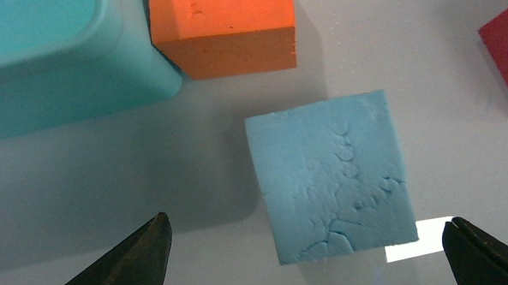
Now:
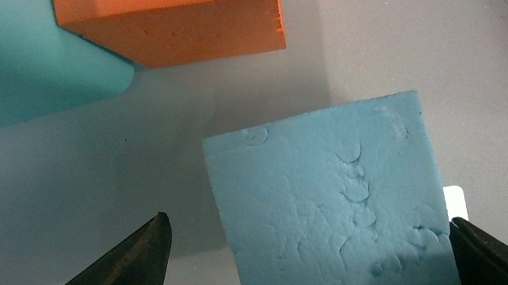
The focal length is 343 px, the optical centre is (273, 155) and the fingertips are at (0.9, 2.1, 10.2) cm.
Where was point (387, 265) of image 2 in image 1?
[366, 203]
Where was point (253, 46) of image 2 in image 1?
[272, 64]
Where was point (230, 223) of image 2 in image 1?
[262, 174]
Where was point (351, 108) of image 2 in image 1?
[342, 100]
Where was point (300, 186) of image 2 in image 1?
[308, 149]
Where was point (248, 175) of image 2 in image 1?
[275, 142]
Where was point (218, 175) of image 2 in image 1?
[254, 141]
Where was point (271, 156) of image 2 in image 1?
[290, 130]
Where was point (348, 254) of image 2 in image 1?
[340, 195]
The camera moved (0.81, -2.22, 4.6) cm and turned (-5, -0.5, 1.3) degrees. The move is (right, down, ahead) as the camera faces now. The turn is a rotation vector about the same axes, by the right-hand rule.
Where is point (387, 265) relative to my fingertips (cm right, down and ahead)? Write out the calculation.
In image 1: (366, 203)
Lens distortion: small
Without the rotation = (366, 203) rotated by (5, 0.5, -1.3) degrees = (369, 171)
Disparity in y = 171 - 265 = -94 px
Pixels from centre = 171 - 155 = 16 px
Depth = (focal length · move down - pixels from centre · move ahead) / disparity = (343 · (-2.22) - 16 · 4.6) / (-94) = (-761.46 - 73.6) / (-94) = -835.06 / (-94) = 8.9 cm
Right of the camera = (x - centre x) · depth / focal length = (387 - 273) · 8.9 / 343 = 3.0 cm
Down from the camera = (y - centre y) · depth / focal length = (265 - 155) · 8.9 / 343 = 2.9 cm
From the fingertips = (right, down, depth) - fingertips = (3.0, 2.9, 8.9) - (0.9, 2.1, 10.2) = (2.1, 0.8, -1.3) cm
If I closed now, would that point be between the fingertips? maybe
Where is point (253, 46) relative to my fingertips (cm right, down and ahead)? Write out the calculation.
In image 1: (272, 64)
Lens distortion: small
Without the rotation = (272, 64) rotated by (5, 0.5, -1.3) degrees = (273, 31)
Disparity in x = 273 - 253 = 20 px
Pixels from centre = 273 - 273 = 0 px
Depth = (focal length · move right - pixels from centre · move ahead) / disparity = (343 · 0.81 - 0 · 4.6) / 20 = (277.83 - 0) / 20 = 277.83 / 20 = 13.9 cm
Right of the camera = (x - centre x) · depth / focal length = (253 - 273) · 13.9 / 343 = -0.8 cm
Down from the camera = (y - centre y) · depth / focal length = (46 - 155) · 13.9 / 343 = -4.4 cm
From the fingertips = (right, down, depth) - fingertips = (-0.8, -4.4, 13.9) - (0.9, 2.1, 10.2) = (-1.7, -6.5, 3.7) cm
If I closed now, would that point be between the fingertips? no
